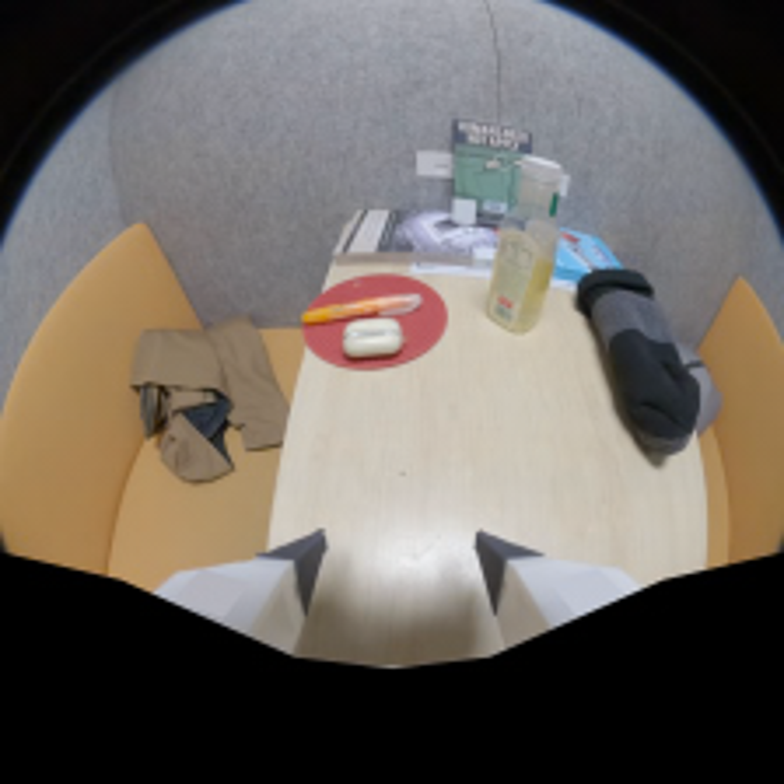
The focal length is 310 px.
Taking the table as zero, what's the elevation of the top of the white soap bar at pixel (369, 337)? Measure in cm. 2.6 centimeters
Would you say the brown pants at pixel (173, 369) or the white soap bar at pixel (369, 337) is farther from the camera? the brown pants
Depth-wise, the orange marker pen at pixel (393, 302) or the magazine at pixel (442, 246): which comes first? the orange marker pen
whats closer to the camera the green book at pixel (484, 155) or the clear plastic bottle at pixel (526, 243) the clear plastic bottle
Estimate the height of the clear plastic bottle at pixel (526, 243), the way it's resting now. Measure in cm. 19.4 centimeters
